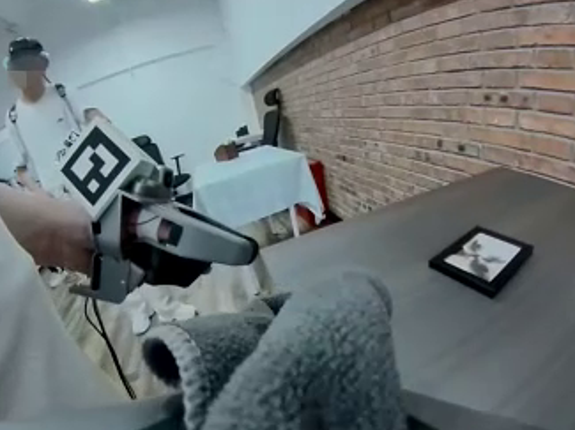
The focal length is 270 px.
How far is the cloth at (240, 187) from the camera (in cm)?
145.8
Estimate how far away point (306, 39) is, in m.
1.61
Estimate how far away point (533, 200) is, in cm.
51.0
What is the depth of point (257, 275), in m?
1.86
